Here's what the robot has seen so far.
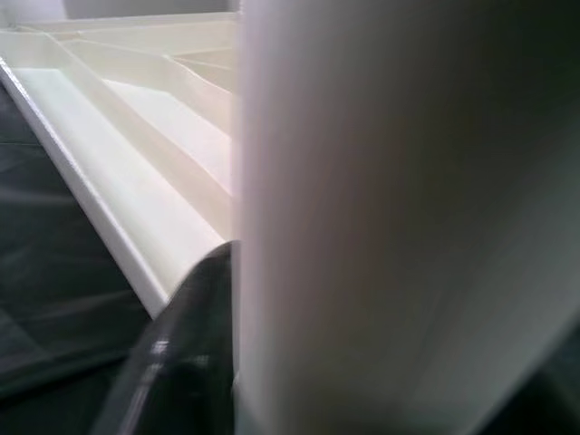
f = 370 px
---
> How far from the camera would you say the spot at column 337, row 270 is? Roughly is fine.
65 mm
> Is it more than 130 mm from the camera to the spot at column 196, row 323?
no
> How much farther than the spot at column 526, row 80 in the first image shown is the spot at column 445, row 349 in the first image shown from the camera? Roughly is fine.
23 mm
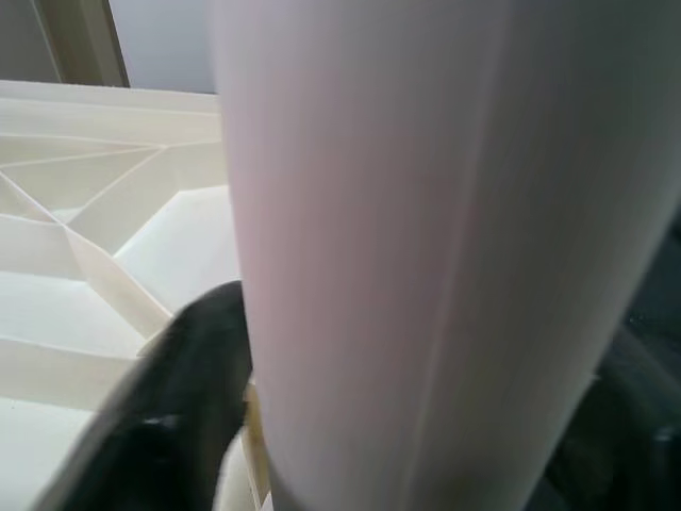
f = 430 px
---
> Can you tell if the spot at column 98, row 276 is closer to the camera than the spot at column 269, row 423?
no
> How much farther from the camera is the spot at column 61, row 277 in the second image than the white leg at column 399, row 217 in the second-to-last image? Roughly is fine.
139 mm
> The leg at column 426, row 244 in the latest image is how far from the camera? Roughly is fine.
50 mm
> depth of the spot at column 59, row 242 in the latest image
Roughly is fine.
204 mm
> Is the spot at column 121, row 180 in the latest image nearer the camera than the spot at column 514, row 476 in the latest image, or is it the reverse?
the spot at column 514, row 476 in the latest image
